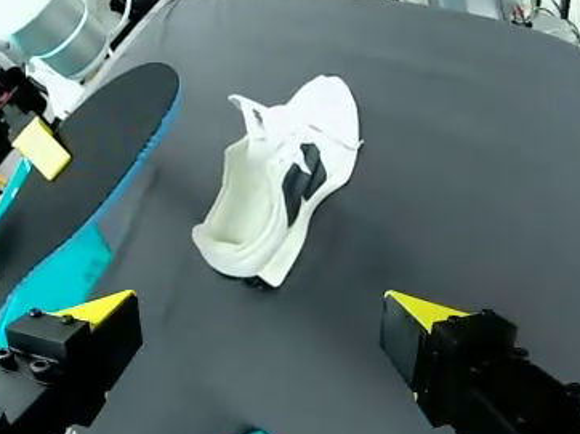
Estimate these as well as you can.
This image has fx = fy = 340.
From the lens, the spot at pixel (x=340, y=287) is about 37.7cm away.
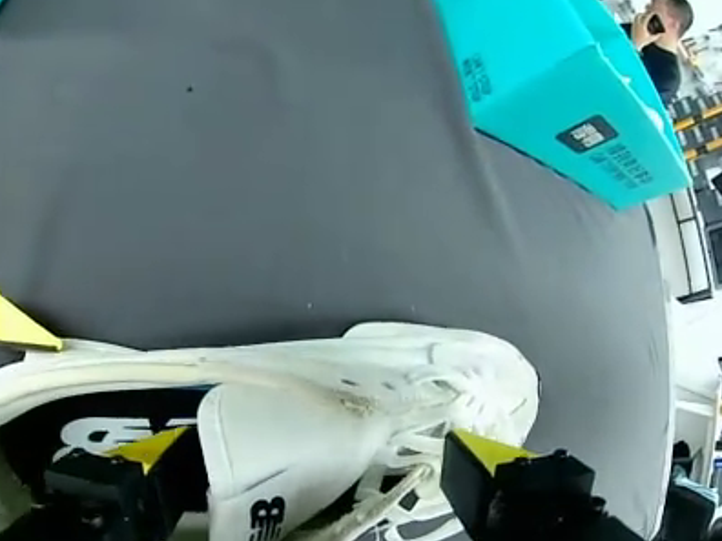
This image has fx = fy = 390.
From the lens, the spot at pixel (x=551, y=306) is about 32.2cm away.
